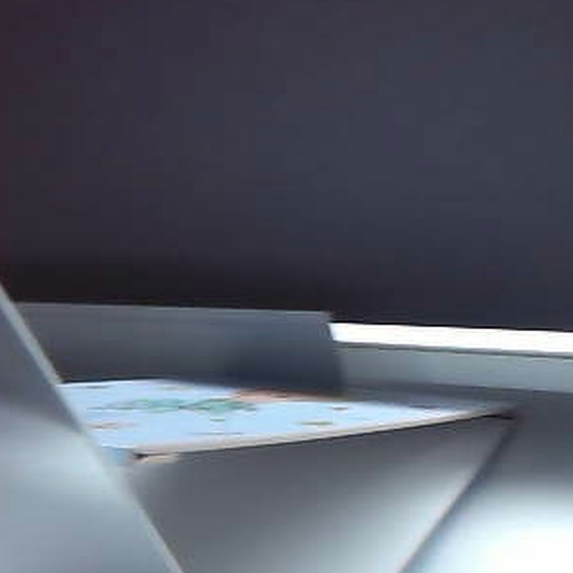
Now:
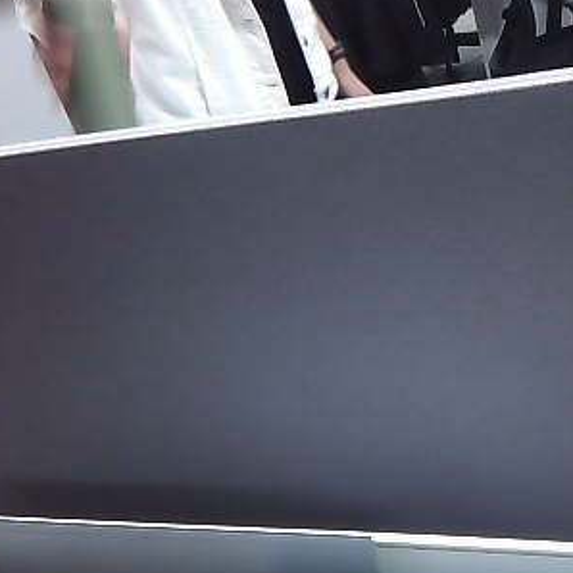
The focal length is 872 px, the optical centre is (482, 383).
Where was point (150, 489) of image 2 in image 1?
[87, 262]
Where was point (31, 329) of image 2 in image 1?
out of view
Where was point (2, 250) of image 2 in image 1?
out of view
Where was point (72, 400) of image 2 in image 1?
out of view
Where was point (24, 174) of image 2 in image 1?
out of view
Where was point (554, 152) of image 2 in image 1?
out of view
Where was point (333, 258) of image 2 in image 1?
out of view
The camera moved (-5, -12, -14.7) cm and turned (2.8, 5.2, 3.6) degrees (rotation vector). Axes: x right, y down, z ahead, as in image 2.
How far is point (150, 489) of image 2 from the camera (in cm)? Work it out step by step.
Same point in image 1: (87, 262)
Lens distortion: small
Without the rotation = (87, 262) rotated by (-2.8, -5.2, -3.6) degrees = (-16, 329)
Disparity in x = -16 - 150 = -166 px
Pixels from centre = -16 - 482 = -498 px
Depth = (focal length * move right - pixels from centre * move ahead) / disparity = (872 * (-5) - (-498) * (-14.7)) / (-166) = (-4360 - 7320.6) / (-166) = -11680.6 / (-166) = 70.4 cm
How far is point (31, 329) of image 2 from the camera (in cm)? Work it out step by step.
Same point in image 1: out of view, so can't triangulate
Depth by eye: about 63.8 cm
